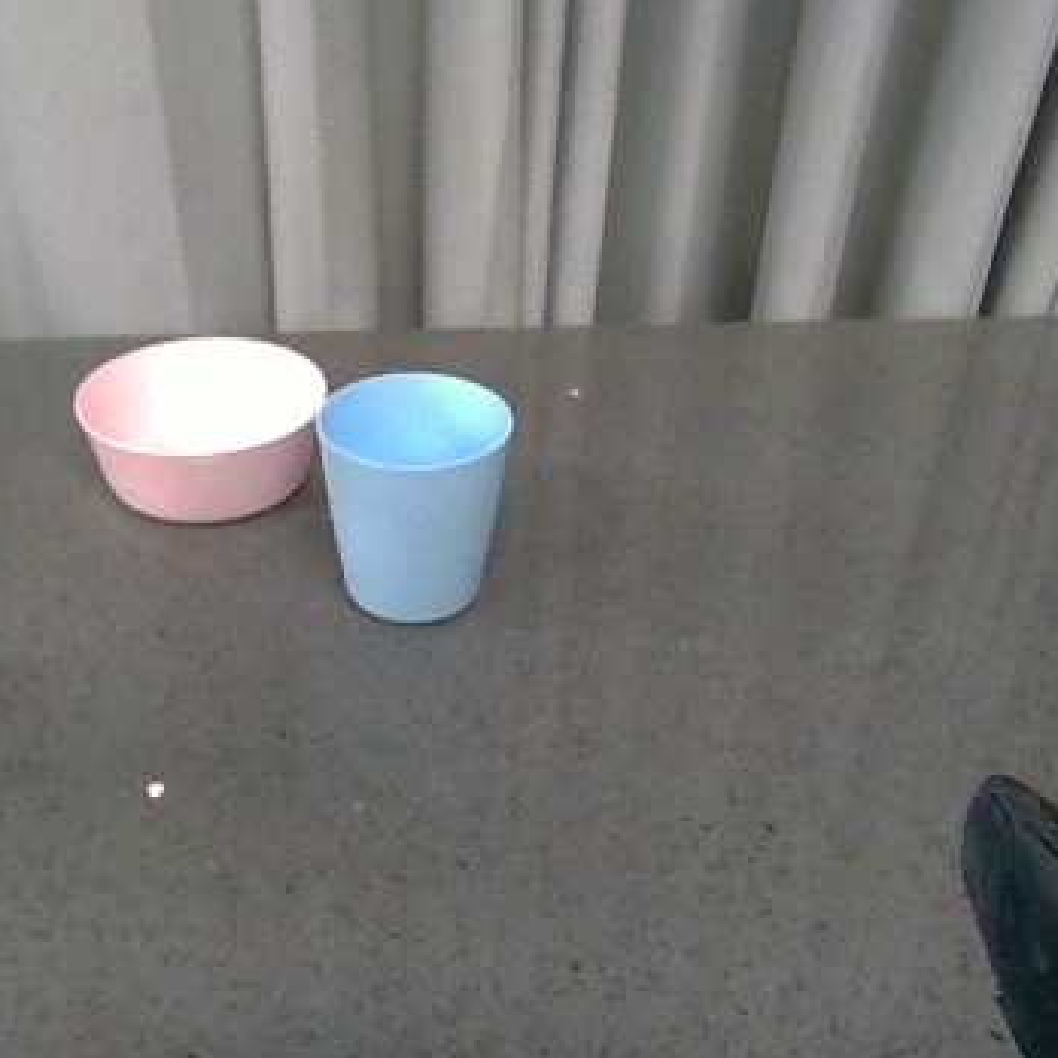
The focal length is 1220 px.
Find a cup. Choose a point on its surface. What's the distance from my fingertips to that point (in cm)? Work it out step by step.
Where the fingertips would meet: at (454, 815), depth ≈ 10.0 cm
Cup: at (414, 439), depth ≈ 50.9 cm
Forward = object depth - fingertip depth = 50.9 - 10.0 = 40.9 cm
Right of the fingertips ≈ 1.5 cm
Down from the fingertips ≈ -6.6 cm
Total distance = √(forward² + right² + down²) = √(40.9² + 1.5² + (-6.6)²) = 41.5 cm
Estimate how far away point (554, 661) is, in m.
0.475
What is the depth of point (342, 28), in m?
0.629
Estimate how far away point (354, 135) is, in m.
0.670
